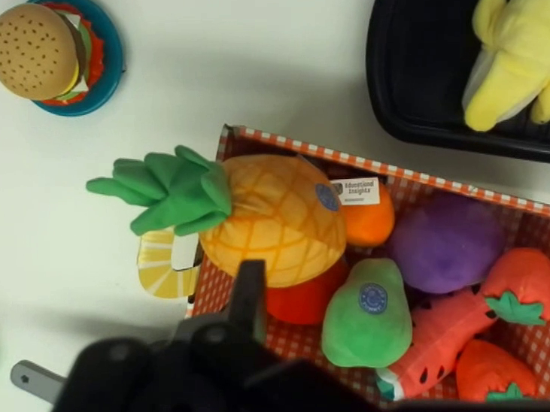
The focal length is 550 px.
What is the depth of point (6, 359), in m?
0.55
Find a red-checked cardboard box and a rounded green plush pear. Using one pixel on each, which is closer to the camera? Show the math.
Red-checked cardboard box: at (209, 288), depth ≈ 41.4 cm
Rounded green plush pear: at (368, 314), depth ≈ 36.9 cm
Depths: 36.9 < 41.4
Closer to the camera: rounded green plush pear
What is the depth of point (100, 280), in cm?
51.3
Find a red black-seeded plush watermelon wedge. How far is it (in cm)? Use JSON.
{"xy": [442, 336], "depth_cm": 41.0}
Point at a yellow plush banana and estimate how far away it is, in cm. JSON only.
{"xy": [545, 22], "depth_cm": 36.1}
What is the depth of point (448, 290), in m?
0.41
